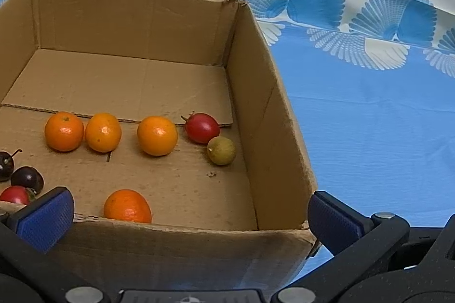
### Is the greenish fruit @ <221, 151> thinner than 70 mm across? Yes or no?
yes

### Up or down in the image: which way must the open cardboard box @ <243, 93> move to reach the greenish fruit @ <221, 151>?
down

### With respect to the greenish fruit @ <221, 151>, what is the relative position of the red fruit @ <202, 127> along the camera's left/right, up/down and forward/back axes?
left 18 mm; up 21 mm; forward 21 mm

